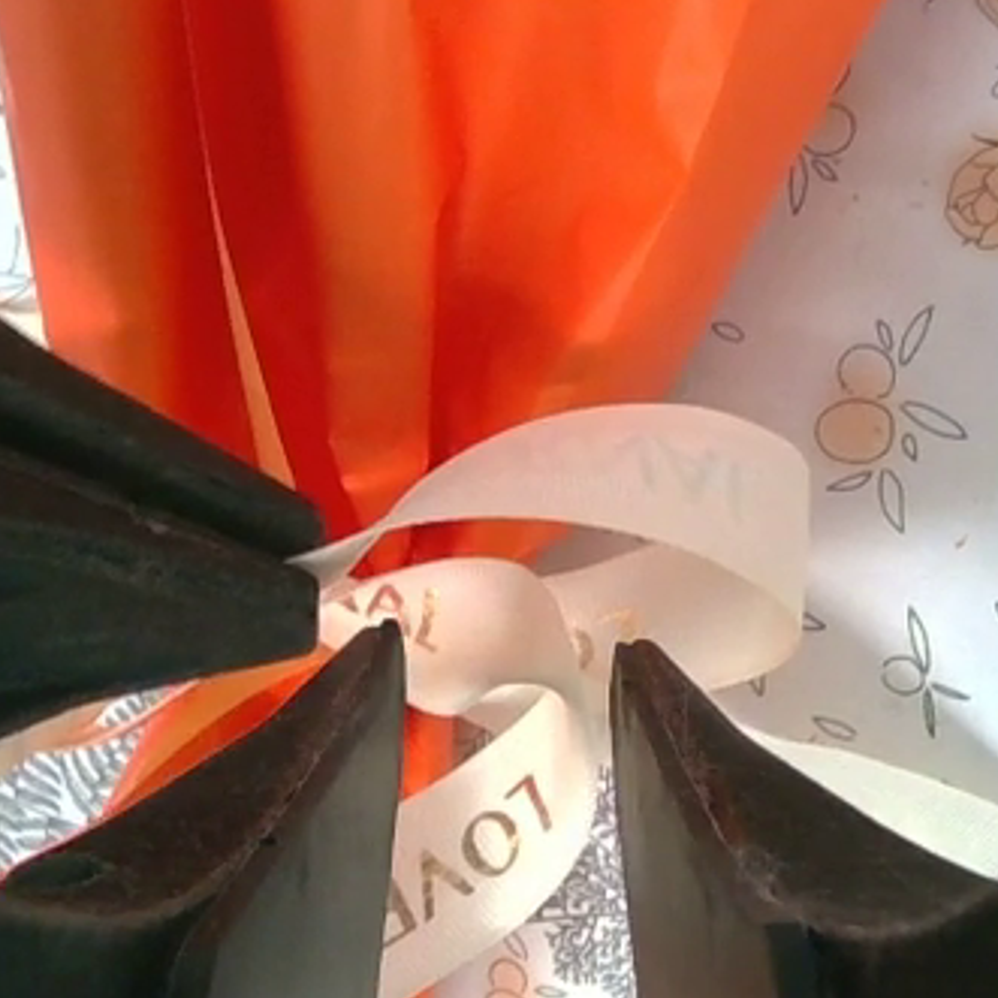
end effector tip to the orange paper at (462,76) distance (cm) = 7.5
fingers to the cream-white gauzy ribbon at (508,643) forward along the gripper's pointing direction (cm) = 1.1
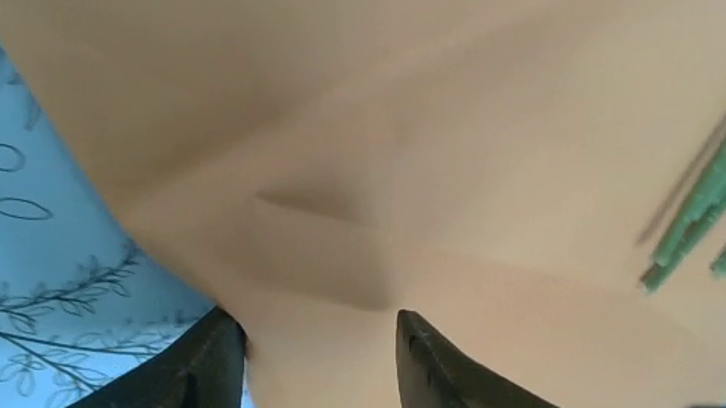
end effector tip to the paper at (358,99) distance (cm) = 5.4
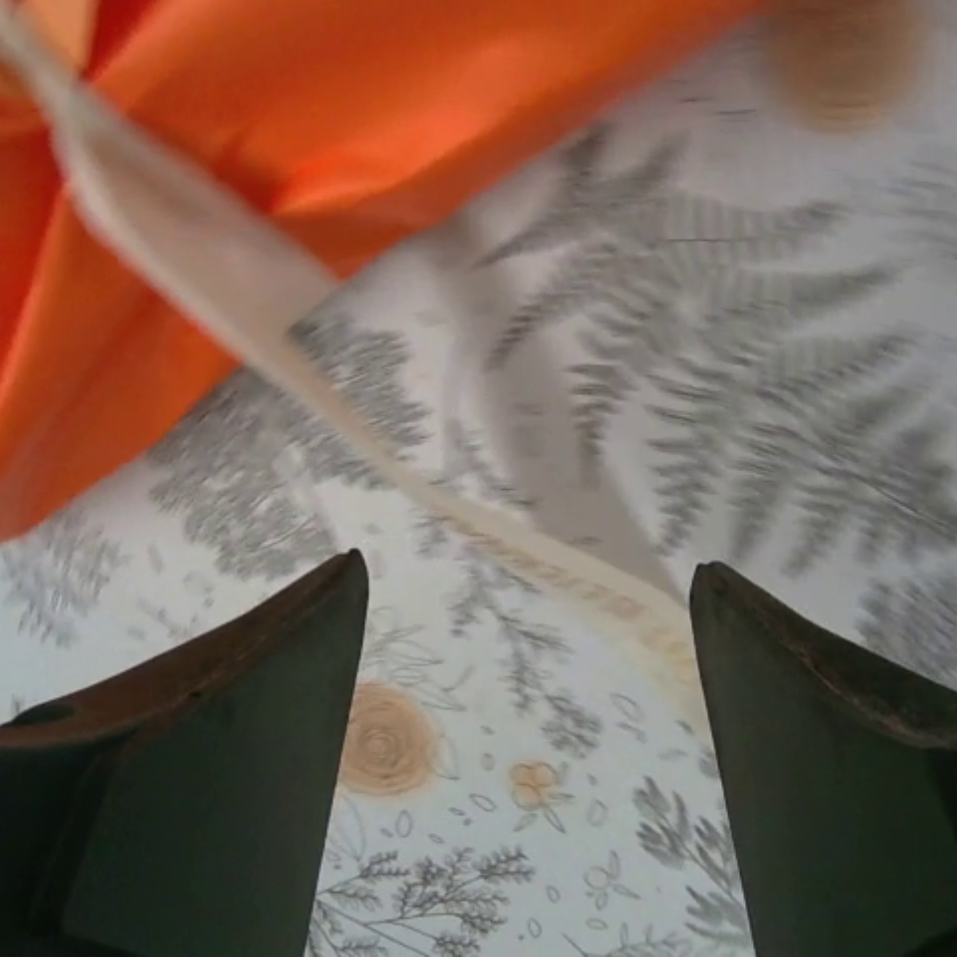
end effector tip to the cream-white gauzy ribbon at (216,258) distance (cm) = 9.9
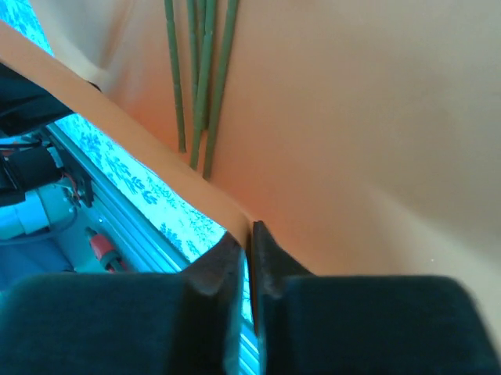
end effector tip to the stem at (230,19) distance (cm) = 10.8
